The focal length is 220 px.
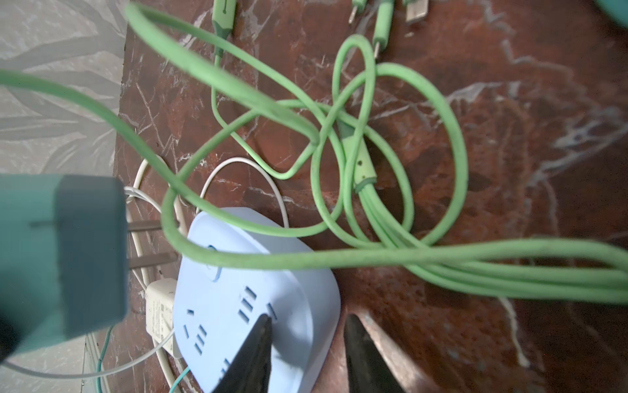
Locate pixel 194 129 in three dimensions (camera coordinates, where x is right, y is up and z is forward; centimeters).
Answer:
(-10.5, 5.9, 20.7)

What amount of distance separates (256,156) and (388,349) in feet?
0.403

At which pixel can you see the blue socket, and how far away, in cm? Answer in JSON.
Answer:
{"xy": [254, 307], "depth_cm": 10.1}

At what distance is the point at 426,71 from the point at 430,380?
116mm

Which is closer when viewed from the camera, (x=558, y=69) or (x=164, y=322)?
(x=558, y=69)

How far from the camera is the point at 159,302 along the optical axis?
18.7cm

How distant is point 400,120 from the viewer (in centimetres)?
9.5

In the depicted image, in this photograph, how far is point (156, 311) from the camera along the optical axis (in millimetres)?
192

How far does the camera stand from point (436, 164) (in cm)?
8.7

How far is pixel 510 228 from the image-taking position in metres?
0.074

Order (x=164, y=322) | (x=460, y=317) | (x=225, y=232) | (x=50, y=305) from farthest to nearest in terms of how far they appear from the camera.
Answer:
(x=164, y=322) > (x=225, y=232) > (x=460, y=317) > (x=50, y=305)

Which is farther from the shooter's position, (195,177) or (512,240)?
(195,177)

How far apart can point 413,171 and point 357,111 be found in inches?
1.51

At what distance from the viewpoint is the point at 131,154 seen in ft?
1.053

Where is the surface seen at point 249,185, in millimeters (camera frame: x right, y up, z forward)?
(-40, 8, 156)

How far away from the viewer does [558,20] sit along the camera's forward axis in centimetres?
6.8

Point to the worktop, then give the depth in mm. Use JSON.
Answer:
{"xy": [476, 171], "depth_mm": 79}

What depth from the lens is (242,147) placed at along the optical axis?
0.533ft

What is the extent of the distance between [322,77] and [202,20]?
0.159 meters
